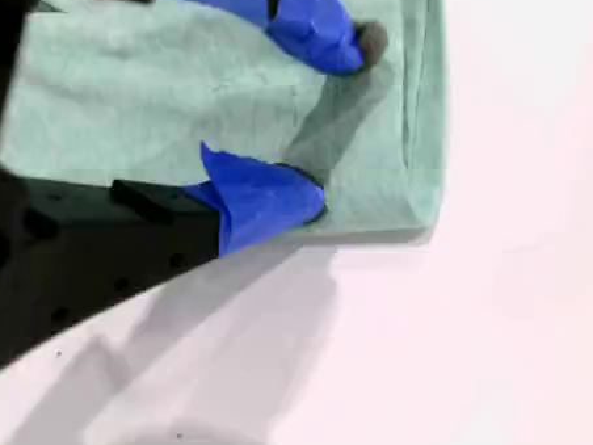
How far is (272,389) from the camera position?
6.31 inches

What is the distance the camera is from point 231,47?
6.13 inches

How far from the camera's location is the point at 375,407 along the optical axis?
0.150m

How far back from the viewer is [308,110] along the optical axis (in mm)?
144
